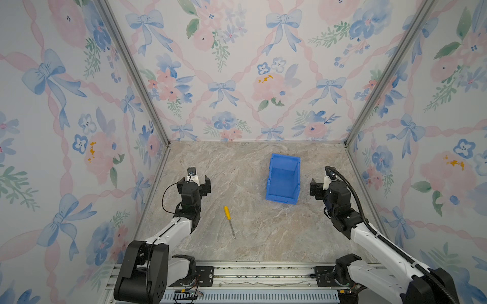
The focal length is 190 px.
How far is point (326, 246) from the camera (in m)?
0.830
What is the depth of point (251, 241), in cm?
84.5
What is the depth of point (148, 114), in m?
1.054
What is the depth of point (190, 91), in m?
0.995
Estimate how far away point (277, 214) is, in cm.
92.3
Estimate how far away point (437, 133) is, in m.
0.668
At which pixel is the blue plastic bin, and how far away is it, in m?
(284, 174), 1.064 m
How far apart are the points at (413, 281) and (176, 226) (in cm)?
59.7
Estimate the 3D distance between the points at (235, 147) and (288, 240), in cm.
62.4
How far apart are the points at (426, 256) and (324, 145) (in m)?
0.703
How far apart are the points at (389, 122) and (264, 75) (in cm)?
65.1
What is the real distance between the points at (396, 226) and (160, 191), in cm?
115.6
